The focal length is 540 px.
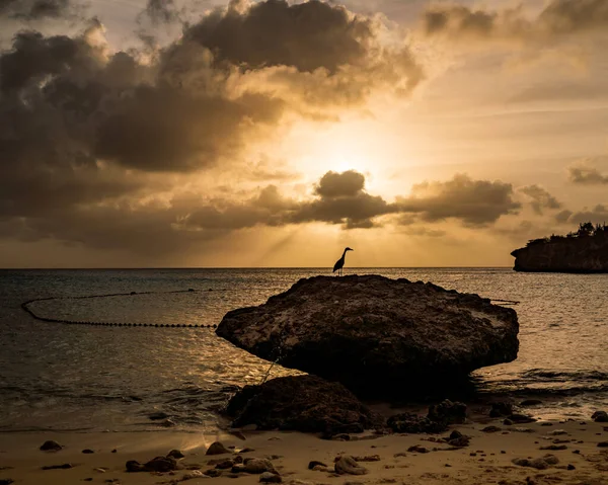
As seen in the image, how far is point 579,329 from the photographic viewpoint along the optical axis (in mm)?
27031

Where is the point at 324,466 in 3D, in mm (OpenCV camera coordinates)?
(278, 2993, 7273)

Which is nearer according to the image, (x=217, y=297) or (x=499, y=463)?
(x=499, y=463)

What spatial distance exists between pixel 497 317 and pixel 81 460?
11369 mm

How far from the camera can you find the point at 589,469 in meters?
6.83

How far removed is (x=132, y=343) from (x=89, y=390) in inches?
362

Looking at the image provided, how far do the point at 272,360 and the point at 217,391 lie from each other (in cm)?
160

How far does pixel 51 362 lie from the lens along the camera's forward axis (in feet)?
58.1

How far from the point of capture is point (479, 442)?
28.4ft

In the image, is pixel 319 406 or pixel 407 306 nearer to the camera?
pixel 319 406

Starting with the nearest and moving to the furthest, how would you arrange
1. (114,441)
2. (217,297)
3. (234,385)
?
1. (114,441)
2. (234,385)
3. (217,297)

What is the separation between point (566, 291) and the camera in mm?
70812

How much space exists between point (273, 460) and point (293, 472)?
791 mm

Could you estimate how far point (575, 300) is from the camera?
172 ft

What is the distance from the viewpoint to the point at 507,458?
25.0 feet

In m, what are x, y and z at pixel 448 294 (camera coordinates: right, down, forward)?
(4.39, 1.57, 16.53)

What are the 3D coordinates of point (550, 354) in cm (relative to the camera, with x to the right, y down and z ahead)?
(873, 398, 1925)

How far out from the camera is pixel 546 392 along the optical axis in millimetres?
13578

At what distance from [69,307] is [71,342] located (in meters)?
23.7

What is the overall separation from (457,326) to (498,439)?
200 inches

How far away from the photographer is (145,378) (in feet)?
49.7

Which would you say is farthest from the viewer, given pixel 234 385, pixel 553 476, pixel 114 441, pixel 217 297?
pixel 217 297
